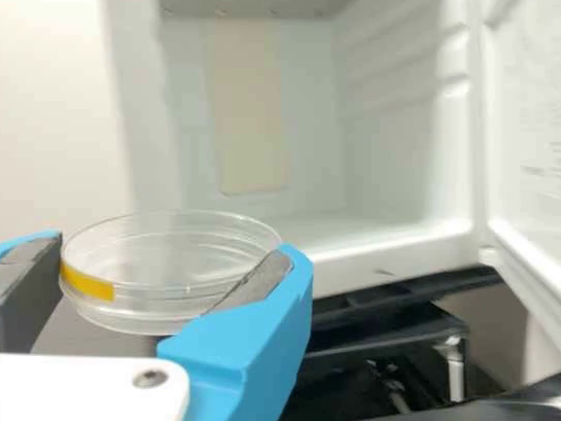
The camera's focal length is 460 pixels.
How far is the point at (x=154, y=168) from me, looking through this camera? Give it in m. 0.338 m
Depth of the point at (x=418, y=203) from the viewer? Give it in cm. 49.9 cm
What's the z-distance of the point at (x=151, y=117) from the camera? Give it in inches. 13.2 in
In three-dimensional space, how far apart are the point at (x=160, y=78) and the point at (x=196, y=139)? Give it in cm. 26.9 cm
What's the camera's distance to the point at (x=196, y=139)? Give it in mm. 605 mm
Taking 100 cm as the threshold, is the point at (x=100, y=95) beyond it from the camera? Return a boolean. False
